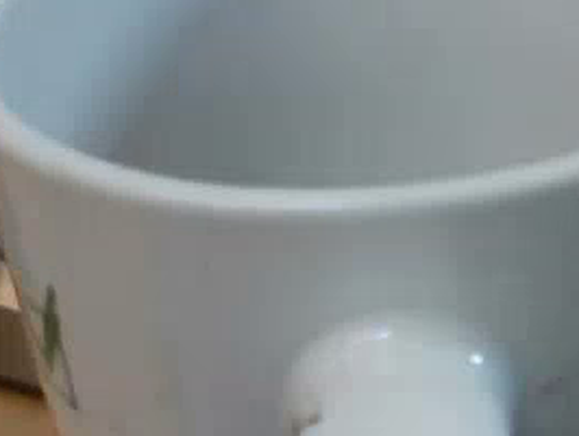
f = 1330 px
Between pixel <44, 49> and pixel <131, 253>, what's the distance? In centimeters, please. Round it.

It comes to 5 cm.

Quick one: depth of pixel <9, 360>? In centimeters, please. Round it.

Roughly 36 cm.

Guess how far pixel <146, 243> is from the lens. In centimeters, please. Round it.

That's 11 cm.

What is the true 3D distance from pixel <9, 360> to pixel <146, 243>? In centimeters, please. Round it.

27 cm or so.

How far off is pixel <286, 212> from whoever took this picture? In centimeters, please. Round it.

Somewhere near 10 cm.

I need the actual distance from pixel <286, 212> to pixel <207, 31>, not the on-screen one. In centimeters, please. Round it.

Around 7 cm, point to point.

